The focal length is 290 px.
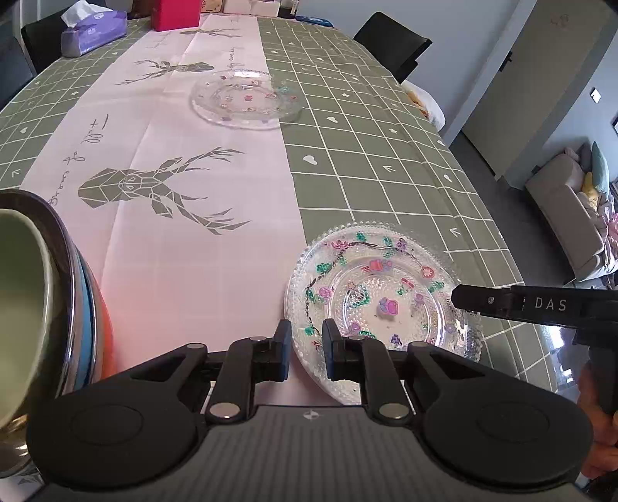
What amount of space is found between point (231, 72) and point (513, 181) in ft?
8.52

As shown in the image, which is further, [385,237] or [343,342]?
[385,237]

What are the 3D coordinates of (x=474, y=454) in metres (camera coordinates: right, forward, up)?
(0.032, 0.040, -0.039)

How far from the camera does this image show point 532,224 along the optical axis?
75.90 inches

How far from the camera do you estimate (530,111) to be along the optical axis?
64.23 inches

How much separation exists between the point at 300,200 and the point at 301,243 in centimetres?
4.6

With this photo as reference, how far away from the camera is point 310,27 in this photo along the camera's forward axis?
71.9 cm

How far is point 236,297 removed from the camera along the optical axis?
0.621 ft

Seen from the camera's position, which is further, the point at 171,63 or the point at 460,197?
the point at 171,63

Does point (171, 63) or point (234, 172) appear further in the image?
point (171, 63)

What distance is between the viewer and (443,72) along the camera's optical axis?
1087 mm

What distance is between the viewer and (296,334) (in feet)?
0.56

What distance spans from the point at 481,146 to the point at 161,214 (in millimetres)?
2911

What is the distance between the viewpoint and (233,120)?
0.30m

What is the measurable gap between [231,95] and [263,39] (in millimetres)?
360

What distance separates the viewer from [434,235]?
280mm

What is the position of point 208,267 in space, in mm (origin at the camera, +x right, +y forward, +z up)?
(-72, 196, -7)
